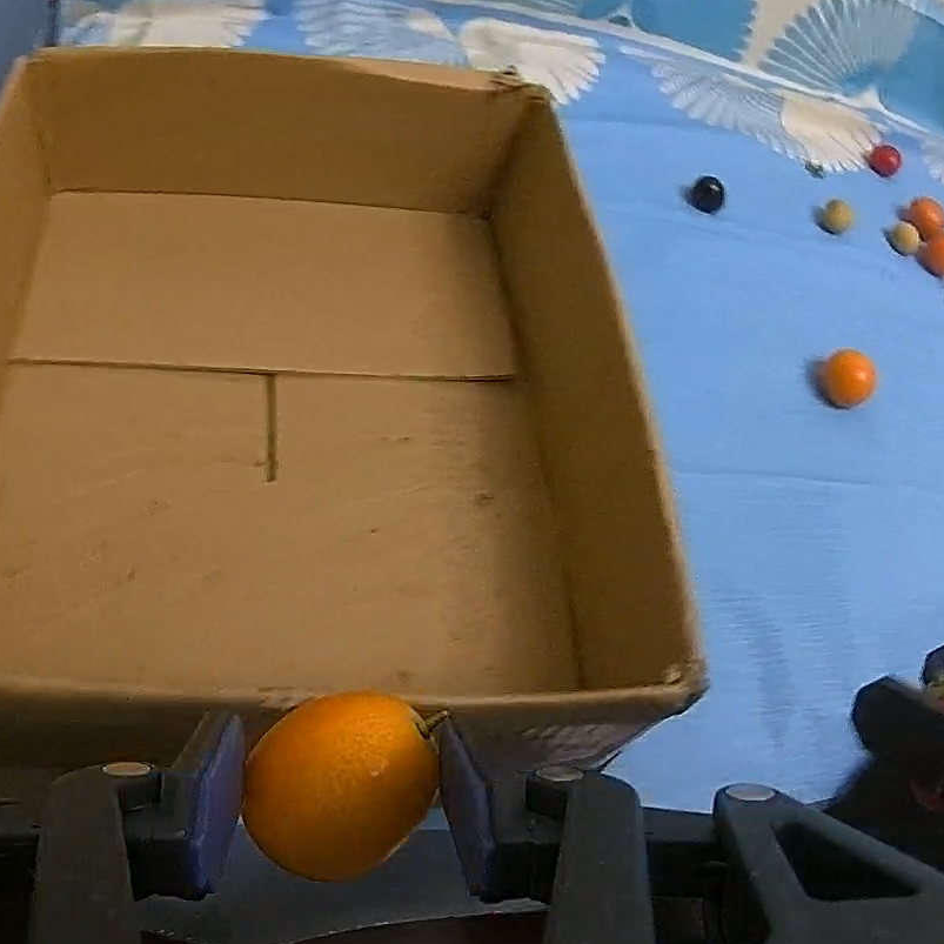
Input: Looking at the gripper camera image, is the small orange fruit at x=342, y=777 wider than 70 mm? Yes or no?
Output: no
Input: When the small orange fruit at x=342, y=777 is moved to the brown cardboard box at x=269, y=407, is the motion up or down in the image?
Output: up
Input: which way should the brown cardboard box at x=269, y=407 move sideways to be horizontally centered in the image? one word please.
Output: right
Input: Relative to where the small orange fruit at x=342, y=777 is, is the brown cardboard box at x=269, y=407 farther from the lens or closer to it?
Output: farther
